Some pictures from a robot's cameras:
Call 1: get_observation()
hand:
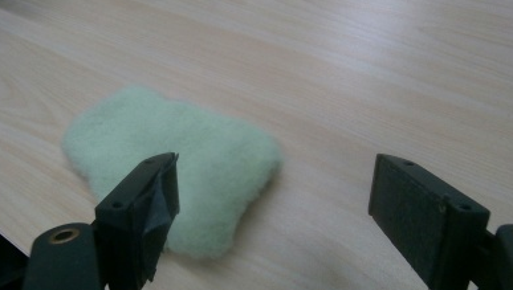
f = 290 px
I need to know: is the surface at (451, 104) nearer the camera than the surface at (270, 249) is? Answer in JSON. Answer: {"value": false}
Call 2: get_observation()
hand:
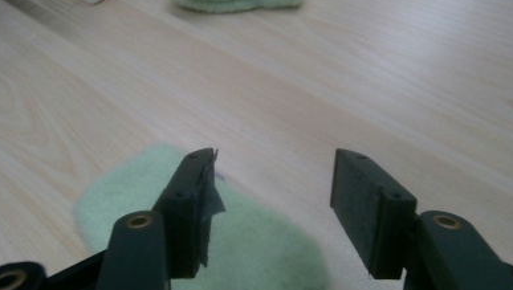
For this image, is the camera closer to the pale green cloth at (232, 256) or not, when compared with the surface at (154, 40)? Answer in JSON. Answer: {"value": true}
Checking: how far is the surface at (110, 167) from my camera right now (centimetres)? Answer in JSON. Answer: {"value_cm": 16.1}
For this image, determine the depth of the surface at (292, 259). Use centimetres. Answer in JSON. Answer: {"value_cm": 12.9}
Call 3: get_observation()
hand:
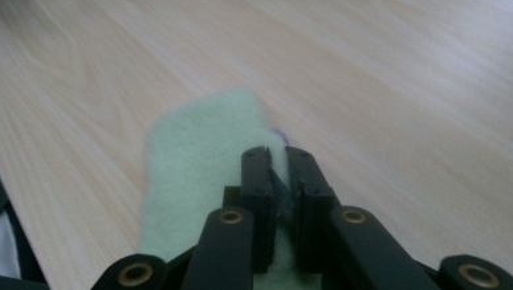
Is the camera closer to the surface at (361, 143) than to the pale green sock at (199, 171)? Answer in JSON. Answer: {"value": false}
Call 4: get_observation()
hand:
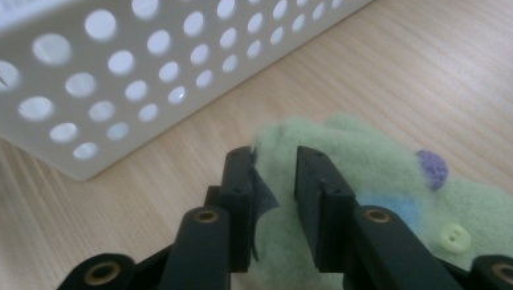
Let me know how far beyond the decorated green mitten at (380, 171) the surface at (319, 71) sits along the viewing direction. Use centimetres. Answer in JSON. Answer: {"value_cm": 6.0}
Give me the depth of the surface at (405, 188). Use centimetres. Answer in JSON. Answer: {"value_cm": 10.6}
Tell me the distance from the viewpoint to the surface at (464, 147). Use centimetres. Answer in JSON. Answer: {"value_cm": 14.5}
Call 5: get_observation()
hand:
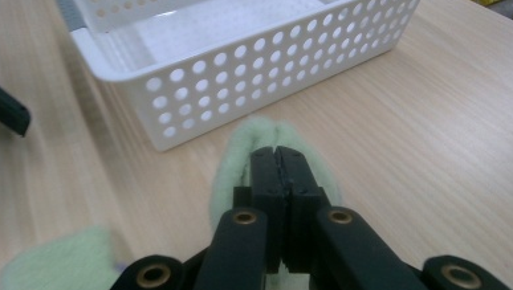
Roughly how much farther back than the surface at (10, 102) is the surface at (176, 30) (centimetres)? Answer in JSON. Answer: {"value_cm": 12.3}
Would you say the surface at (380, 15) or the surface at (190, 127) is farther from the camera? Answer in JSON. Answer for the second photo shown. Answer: {"value": "surface at (380, 15)"}
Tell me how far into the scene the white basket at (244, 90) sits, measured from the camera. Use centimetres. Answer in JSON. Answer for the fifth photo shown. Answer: {"value_cm": 22.2}
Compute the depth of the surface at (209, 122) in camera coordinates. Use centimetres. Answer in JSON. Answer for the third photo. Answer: {"value_cm": 14.9}
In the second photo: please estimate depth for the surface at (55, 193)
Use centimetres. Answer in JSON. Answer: {"value_cm": 15.4}
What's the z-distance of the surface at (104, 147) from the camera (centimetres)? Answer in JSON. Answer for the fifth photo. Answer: {"value_cm": 22.7}
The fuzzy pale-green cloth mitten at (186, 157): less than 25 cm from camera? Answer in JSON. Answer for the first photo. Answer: {"value": true}
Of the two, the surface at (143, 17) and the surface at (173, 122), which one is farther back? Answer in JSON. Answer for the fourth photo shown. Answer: {"value": "surface at (173, 122)"}
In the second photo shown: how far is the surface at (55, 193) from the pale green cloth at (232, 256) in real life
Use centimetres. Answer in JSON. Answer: {"value_cm": 10.5}
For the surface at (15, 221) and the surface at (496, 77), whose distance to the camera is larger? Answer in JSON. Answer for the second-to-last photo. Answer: {"value": "surface at (496, 77)"}
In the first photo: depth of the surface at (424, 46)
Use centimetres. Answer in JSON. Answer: {"value_cm": 21.2}
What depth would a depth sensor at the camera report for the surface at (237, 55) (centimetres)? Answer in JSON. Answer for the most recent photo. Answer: {"value_cm": 19.0}
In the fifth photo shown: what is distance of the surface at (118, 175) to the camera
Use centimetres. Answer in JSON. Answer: {"value_cm": 21.2}
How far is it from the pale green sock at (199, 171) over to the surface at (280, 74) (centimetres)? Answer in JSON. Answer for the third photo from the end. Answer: {"value_cm": 8.2}
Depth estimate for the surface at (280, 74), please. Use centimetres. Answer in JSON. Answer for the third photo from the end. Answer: {"value_cm": 17.2}
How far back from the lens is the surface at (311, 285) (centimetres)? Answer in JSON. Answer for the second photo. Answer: {"value_cm": 12.2}
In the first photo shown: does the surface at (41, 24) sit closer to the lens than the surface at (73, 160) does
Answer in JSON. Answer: {"value": false}
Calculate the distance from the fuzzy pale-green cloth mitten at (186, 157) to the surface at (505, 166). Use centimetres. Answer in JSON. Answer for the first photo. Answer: {"value_cm": 16.9}
